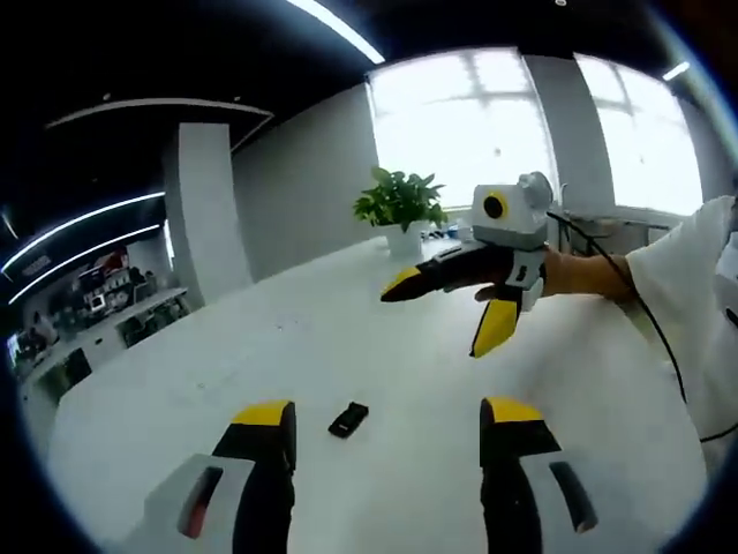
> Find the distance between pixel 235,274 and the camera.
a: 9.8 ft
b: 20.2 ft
a
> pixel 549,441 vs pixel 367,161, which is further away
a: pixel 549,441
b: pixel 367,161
b
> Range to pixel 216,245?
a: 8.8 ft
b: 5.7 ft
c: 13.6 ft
a
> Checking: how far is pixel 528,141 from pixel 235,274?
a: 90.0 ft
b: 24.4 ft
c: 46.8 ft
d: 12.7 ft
d
